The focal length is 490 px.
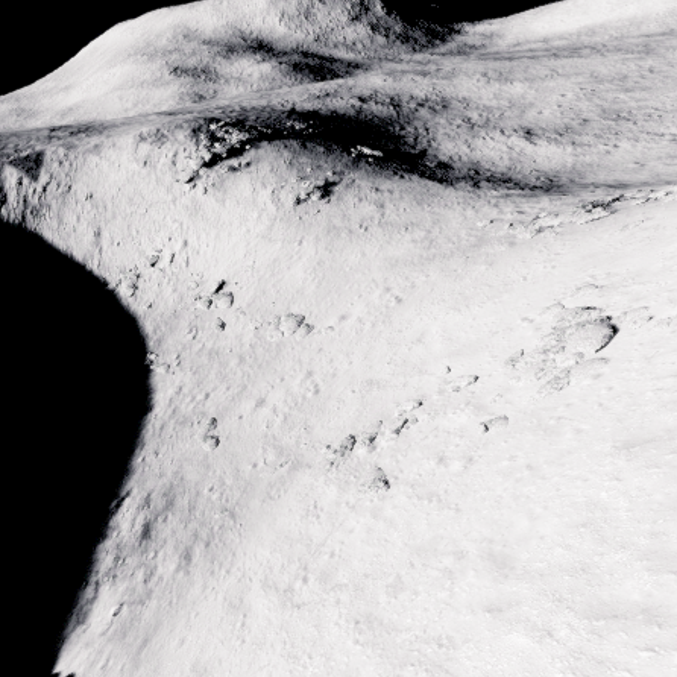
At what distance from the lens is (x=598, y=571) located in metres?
7.77

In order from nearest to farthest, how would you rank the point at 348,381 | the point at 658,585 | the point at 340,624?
the point at 658,585 → the point at 340,624 → the point at 348,381

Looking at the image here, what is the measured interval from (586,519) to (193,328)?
113ft

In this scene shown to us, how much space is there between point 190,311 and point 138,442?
1576 centimetres

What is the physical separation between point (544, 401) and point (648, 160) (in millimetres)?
45093

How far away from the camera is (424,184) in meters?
47.7

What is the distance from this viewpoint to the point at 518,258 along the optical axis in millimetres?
26995

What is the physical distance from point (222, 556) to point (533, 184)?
136 feet

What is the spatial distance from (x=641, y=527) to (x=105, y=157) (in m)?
60.1

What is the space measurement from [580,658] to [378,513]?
313 inches

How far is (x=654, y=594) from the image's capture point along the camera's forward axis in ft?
22.4

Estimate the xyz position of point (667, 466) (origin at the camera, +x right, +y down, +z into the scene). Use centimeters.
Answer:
(573, 230, 898)

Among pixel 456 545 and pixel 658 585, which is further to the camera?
pixel 456 545

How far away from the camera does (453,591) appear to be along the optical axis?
9.49 m

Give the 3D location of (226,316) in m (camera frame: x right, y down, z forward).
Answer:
(-9.11, -1.71, 39.01)

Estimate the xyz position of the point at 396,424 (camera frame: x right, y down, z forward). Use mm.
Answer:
(2179, 3311, 18574)

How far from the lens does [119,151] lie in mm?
54789

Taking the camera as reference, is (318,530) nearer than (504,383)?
Yes

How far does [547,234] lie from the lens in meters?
27.7

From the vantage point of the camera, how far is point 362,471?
56.4 ft

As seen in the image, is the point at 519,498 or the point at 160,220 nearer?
the point at 519,498

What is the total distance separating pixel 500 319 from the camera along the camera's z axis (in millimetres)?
21702

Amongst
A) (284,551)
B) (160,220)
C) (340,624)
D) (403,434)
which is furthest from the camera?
(160,220)
